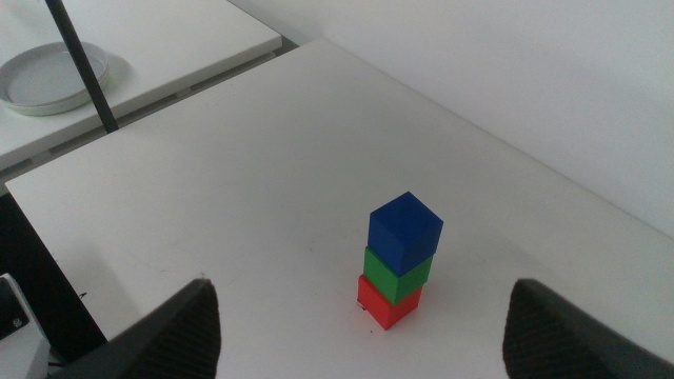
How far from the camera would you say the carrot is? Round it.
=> I can't find the carrot in this picture.
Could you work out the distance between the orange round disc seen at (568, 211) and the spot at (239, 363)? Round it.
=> This photo doesn't show any orange round disc.
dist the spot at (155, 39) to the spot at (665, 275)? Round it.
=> 35 in
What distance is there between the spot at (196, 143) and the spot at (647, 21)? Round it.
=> 24 in
